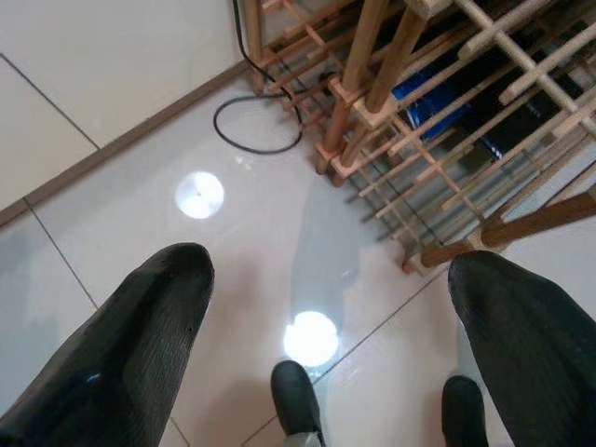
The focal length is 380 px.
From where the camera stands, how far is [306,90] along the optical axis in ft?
2.361

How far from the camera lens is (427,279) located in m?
0.700

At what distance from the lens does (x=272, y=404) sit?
64.0 cm

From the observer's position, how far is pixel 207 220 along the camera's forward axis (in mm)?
710

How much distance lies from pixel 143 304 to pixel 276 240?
0.638 m

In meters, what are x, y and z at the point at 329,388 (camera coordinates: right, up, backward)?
(0.052, -0.281, -0.650)

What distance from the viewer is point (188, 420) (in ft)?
2.058

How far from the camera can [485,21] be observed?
0.877 feet

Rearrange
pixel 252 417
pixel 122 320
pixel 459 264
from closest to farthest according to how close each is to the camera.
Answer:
pixel 122 320 < pixel 459 264 < pixel 252 417

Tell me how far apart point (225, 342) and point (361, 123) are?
43.2 cm

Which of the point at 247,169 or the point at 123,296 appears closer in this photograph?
the point at 123,296

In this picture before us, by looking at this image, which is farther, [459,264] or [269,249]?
[269,249]

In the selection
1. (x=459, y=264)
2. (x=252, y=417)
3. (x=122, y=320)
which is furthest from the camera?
(x=252, y=417)

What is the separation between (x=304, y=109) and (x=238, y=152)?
0.506ft

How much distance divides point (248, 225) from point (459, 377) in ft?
1.509

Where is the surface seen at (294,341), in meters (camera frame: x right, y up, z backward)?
(-0.008, -0.204, -0.667)

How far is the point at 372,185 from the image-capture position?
71.2cm

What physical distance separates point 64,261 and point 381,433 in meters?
0.629

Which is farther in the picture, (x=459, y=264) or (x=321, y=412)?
(x=321, y=412)

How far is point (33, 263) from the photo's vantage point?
26.58 inches

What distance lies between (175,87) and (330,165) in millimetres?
305

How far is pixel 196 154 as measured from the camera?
0.734 metres

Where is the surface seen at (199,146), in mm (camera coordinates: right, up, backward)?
(-193, 152, -737)
